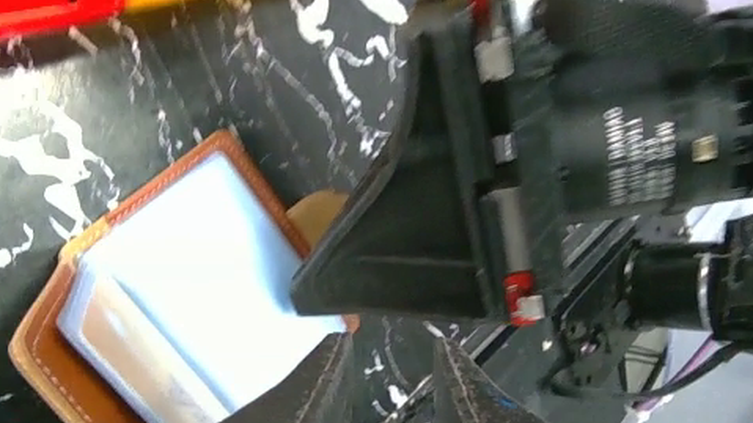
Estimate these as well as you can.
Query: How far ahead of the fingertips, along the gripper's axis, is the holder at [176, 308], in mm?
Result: 48
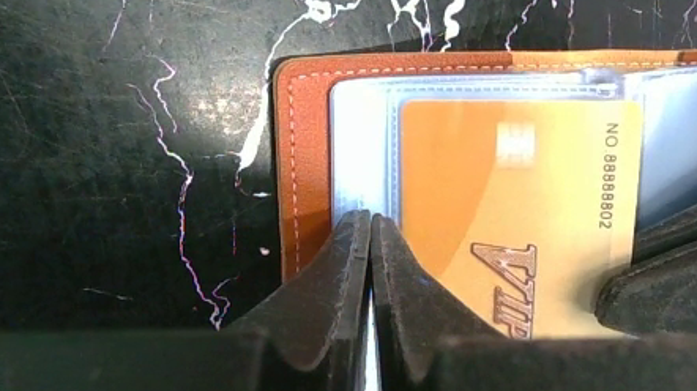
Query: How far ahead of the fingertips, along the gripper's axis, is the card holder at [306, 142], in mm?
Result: 10
